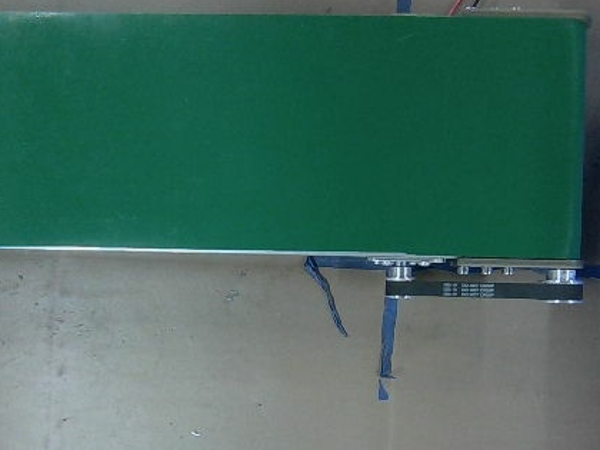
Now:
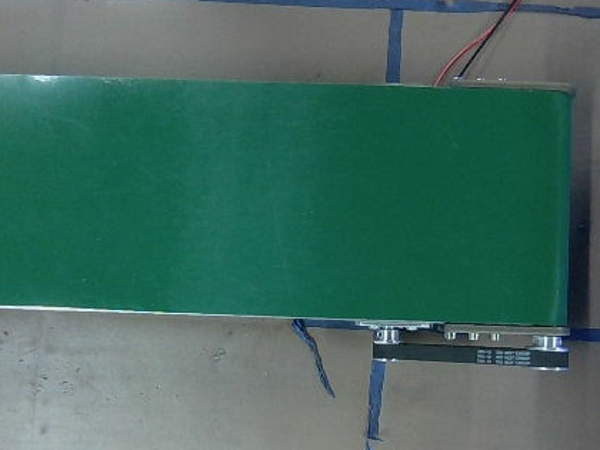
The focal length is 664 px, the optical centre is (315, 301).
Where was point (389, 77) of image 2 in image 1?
[400, 9]
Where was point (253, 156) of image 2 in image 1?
[264, 90]
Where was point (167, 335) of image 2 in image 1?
[181, 276]
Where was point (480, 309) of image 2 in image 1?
[493, 243]
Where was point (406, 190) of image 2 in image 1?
[419, 123]
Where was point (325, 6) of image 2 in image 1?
out of view
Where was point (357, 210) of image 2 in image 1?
[370, 144]
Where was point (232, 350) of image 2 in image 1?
[245, 291]
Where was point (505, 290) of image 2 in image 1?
[519, 223]
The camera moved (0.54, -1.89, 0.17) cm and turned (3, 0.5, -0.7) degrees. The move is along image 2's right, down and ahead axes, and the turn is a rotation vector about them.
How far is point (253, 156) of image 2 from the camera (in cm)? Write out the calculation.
In image 1: (264, 90)
Lens distortion: small
With the camera's turn undone = (264, 90) rotated by (-3, -0.5, 0.7) degrees = (261, 127)
Shift in y = 127 − 156 = -29 px
Pixels from centre = 127 − 301 = -174 px
Depth = (focal length × move down − pixels from centre × move ahead) ÷ shift = (664 × (-1.89) − (-174) × 0.17) ÷ (-29) = (-1254.96 − (-29.58)) ÷ (-29) = -1225.38 ÷ (-29) = 42.3 cm
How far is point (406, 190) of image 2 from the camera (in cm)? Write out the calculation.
In image 1: (419, 123)
Lens distortion: small
With the camera's turn undone = (419, 123) rotated by (-3, -0.5, 0.7) degrees = (414, 161)
Shift in y = 161 − 190 = -29 px
Pixels from centre = 161 − 301 = -140 px
Depth = (focal length × move down − pixels from centre × move ahead) ÷ shift = (664 × (-1.89) − (-140) × 0.17) ÷ (-29) = (-1254.96 − (-23.8)) ÷ (-29) = -1231.16 ÷ (-29) = 42.5 cm
